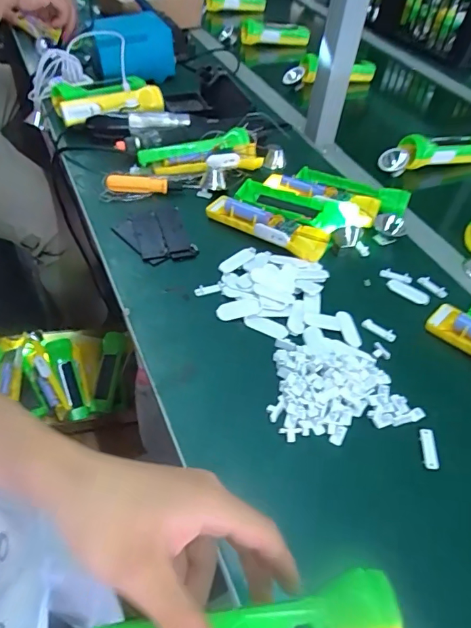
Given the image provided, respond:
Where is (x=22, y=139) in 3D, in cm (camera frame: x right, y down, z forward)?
(-59.8, -49.0, 125.2)

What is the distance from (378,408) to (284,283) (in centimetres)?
18.0

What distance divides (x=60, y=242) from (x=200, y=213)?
1.474 feet

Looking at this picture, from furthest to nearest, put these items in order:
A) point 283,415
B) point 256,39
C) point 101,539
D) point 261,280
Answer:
1. point 256,39
2. point 261,280
3. point 283,415
4. point 101,539

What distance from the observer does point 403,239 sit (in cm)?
59.3

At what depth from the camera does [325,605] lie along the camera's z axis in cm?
22.4

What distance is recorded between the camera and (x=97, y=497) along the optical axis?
225 mm

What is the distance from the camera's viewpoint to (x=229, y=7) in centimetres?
132.8

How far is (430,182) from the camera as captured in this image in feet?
2.69

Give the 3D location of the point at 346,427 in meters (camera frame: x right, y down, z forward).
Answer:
(0.103, 0.105, 0.404)

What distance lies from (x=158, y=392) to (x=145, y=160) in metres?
0.40

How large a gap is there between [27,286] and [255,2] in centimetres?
112.1

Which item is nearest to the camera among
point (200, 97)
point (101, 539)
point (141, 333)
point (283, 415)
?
point (101, 539)

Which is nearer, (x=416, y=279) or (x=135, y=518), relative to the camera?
(x=135, y=518)

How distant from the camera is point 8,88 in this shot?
1256 mm

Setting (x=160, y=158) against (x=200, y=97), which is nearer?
(x=160, y=158)

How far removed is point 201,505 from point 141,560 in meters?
0.04

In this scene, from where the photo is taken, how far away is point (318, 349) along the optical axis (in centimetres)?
45.2

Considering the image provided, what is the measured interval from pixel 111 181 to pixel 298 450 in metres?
0.45

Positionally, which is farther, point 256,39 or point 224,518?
point 256,39

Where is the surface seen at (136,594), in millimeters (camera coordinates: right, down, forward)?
(-49, 138, 212)

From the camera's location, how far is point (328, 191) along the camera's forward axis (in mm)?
632

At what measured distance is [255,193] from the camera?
63.4 centimetres
